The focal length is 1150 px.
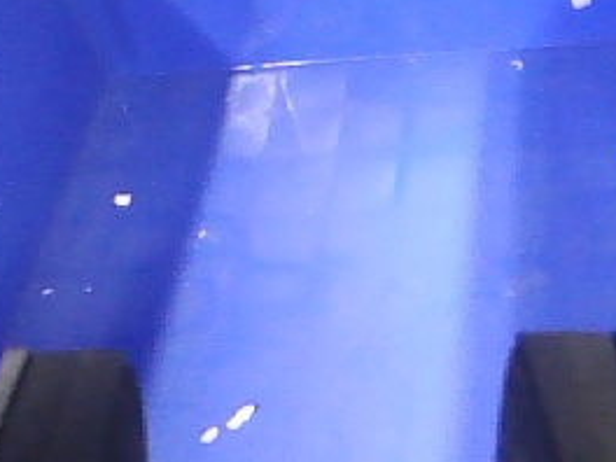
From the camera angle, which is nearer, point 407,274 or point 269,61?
point 407,274

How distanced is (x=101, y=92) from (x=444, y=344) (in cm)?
22.3

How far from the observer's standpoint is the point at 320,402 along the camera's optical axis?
0.418m

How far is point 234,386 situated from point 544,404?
1.095ft

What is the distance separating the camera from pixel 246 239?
47.5cm

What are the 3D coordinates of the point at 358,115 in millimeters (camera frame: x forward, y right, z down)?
(505, 22, -51)

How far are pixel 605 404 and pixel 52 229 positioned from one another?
1.388ft

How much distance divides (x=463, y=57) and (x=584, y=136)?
73 mm

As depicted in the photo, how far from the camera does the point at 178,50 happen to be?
1.775 ft

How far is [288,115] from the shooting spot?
0.516m

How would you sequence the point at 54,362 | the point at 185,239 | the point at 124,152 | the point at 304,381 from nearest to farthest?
the point at 54,362, the point at 304,381, the point at 185,239, the point at 124,152

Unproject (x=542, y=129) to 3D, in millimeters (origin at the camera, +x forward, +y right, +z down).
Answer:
(474, 96, -42)

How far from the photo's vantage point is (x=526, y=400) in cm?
10.7

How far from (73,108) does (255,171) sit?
0.094m

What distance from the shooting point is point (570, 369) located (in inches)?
4.21

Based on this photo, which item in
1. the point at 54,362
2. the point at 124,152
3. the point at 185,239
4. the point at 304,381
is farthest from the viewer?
the point at 124,152

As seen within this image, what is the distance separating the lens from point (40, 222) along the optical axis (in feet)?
1.628

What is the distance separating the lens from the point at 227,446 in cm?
41.5

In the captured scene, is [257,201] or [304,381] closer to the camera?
[304,381]

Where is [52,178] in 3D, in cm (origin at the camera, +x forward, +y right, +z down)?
(50.8, -11.2, -2.3)

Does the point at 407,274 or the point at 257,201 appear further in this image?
the point at 257,201

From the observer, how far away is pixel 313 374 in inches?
16.75
